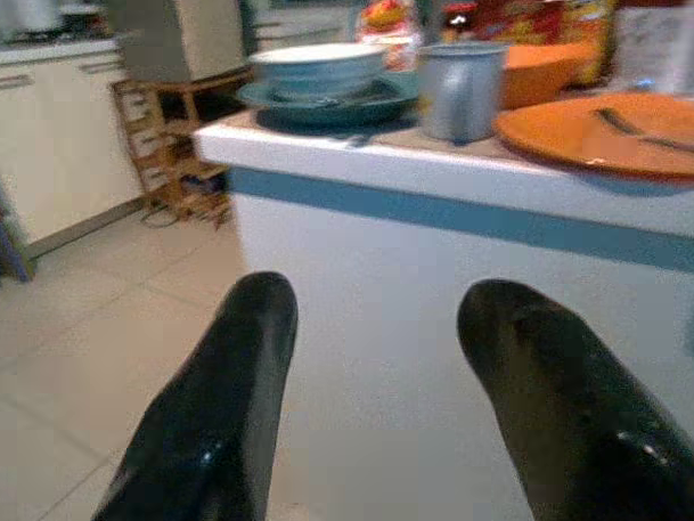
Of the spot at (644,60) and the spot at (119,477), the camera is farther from the spot at (644,60).
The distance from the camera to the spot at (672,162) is 32.6 cm.
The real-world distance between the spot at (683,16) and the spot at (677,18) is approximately 0.5 cm.
